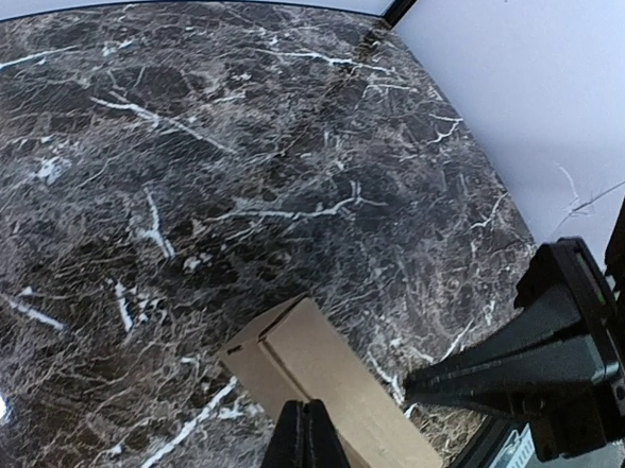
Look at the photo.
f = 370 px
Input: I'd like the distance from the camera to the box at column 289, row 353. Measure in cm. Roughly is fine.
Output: 21 centimetres
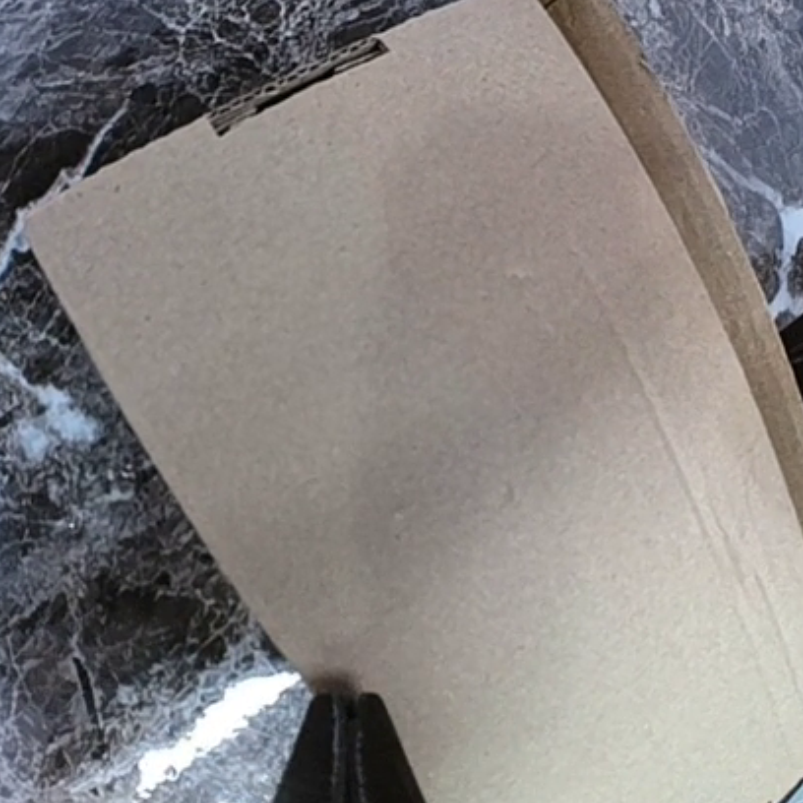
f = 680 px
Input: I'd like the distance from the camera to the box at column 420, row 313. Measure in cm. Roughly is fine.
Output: 9 centimetres
